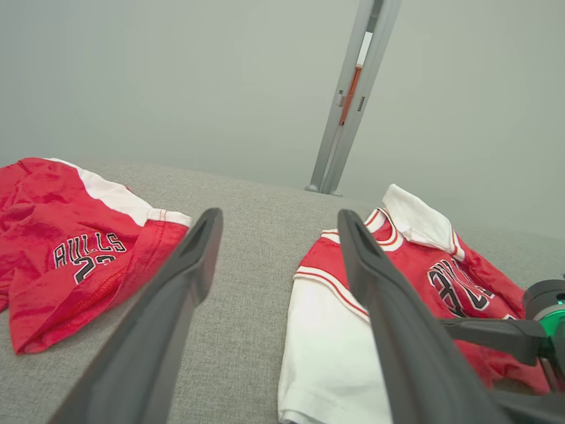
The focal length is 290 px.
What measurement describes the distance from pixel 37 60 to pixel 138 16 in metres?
0.273

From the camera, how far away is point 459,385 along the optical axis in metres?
0.054

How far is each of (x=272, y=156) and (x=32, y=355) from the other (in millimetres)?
652

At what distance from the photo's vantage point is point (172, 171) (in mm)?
447

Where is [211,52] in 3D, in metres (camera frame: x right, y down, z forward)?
(-0.162, -0.365, 0.635)

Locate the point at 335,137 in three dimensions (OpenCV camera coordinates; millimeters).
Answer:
(137, -194, 749)

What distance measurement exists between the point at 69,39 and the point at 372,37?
0.687 m

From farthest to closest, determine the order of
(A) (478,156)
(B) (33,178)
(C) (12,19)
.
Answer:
(A) (478,156)
(C) (12,19)
(B) (33,178)

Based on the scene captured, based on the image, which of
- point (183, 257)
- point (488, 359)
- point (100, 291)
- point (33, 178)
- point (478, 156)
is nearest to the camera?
point (183, 257)

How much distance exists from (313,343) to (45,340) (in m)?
0.189

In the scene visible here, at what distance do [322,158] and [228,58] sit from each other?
13.36 inches

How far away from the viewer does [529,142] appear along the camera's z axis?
2.506ft

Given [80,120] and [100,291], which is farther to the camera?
[80,120]

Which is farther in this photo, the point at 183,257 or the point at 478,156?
the point at 478,156

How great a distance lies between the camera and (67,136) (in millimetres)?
714

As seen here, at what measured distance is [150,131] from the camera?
0.720 metres

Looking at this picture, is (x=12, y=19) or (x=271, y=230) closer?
(x=271, y=230)

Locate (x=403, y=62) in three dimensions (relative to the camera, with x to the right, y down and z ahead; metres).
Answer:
(0.278, -0.344, 0.656)

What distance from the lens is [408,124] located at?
729 mm

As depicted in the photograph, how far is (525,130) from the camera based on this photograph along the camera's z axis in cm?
74.6

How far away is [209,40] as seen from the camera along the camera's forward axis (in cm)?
62.3

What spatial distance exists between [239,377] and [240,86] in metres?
0.635

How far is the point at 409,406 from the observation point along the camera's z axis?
0.055 meters
